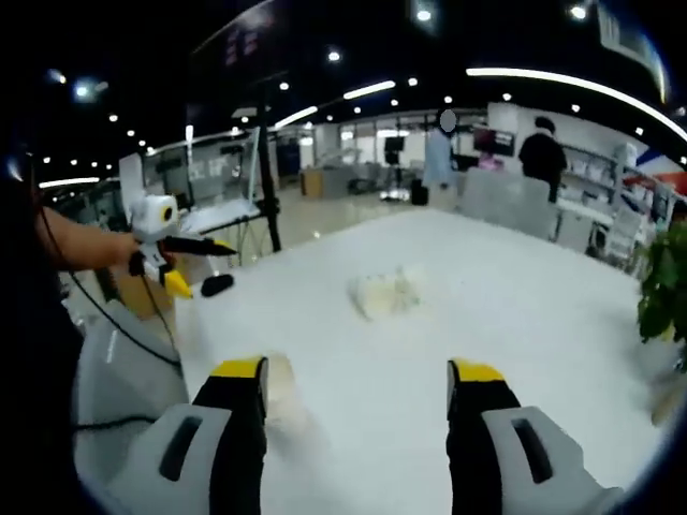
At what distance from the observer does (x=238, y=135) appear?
15.962 ft

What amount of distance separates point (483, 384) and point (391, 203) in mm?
5015

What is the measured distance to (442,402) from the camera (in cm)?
24.3

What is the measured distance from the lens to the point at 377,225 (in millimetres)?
921

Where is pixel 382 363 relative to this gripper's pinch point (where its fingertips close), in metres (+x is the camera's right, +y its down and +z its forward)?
(0.031, 0.099, 0.191)

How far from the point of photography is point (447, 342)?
1.128 ft

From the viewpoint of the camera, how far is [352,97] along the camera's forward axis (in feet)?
13.625

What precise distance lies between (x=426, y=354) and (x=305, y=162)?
236.98 inches

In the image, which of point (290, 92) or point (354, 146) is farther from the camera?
point (354, 146)

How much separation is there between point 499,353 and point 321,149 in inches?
239.72

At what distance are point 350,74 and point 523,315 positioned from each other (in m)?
4.727

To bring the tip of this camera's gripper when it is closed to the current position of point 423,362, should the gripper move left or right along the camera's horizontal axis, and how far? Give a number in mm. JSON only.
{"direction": "right", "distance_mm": 93}

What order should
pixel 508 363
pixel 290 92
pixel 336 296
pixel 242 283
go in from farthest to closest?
pixel 290 92 → pixel 242 283 → pixel 336 296 → pixel 508 363

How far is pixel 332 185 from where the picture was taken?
528.8cm

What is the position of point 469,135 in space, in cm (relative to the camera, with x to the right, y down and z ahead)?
(276.7, -302.7, 439.3)

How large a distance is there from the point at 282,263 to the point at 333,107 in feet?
19.329

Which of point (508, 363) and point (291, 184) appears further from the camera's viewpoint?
point (291, 184)

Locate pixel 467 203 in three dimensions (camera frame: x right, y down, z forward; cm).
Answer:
(57.1, -29.3, 103.3)

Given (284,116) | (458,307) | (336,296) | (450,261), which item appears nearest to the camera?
(458,307)

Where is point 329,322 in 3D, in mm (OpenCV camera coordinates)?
(-48, 114, 410)

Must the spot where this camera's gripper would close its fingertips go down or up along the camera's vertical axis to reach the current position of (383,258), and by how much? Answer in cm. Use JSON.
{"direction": "up", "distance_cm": 6.4}

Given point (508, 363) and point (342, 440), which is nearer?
point (342, 440)

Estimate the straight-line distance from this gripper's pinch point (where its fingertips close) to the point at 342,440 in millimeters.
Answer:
177

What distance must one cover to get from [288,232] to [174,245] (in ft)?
10.573

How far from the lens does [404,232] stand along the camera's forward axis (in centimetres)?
84.7

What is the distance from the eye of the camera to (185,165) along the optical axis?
438.1 cm

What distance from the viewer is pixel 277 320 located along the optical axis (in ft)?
1.363
